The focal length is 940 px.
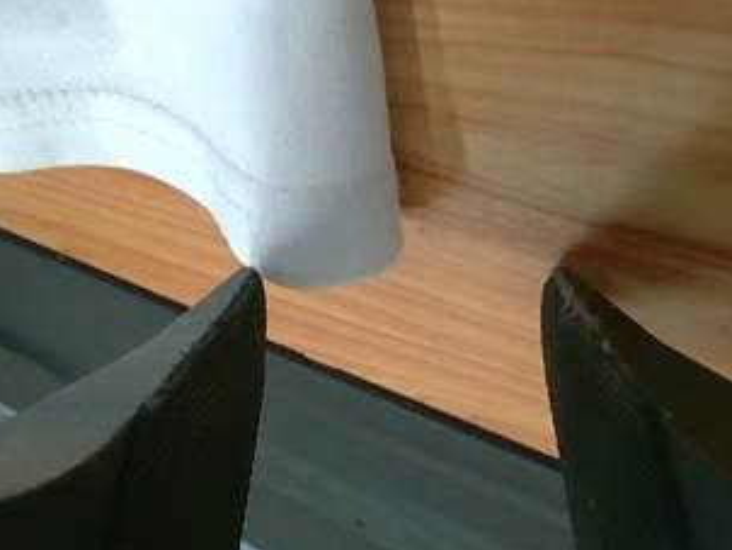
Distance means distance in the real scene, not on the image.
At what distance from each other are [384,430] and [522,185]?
94 millimetres

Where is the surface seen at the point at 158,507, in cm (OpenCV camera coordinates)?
(-1.9, 2.1, 9.1)

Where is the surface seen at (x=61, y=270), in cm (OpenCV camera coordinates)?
(-8.4, -0.2, 26.6)

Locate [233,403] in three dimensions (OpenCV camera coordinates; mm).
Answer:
(-17, 16, 123)

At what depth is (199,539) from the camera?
0.348ft

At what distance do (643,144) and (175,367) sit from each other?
63 millimetres

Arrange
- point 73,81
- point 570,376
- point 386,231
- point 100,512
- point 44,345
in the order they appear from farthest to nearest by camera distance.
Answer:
point 44,345 → point 73,81 → point 386,231 → point 570,376 → point 100,512

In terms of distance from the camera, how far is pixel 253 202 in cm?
14.6

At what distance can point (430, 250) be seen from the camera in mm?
161

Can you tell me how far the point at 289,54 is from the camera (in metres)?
0.126

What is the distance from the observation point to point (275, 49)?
12.7 centimetres

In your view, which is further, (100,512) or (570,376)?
(570,376)

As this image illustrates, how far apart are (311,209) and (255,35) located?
0.092 feet

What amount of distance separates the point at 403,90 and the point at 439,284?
0.137 feet

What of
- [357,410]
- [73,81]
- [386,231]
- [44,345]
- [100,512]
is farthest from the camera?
[44,345]

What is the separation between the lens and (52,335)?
0.308 m

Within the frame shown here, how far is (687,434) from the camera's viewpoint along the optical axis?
8.2cm

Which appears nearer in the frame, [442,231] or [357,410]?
[442,231]

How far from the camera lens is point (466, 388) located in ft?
0.611

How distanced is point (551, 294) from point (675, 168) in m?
0.032

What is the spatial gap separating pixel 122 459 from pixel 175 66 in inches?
3.41

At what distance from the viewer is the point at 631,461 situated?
92 millimetres

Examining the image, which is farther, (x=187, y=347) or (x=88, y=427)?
(x=187, y=347)
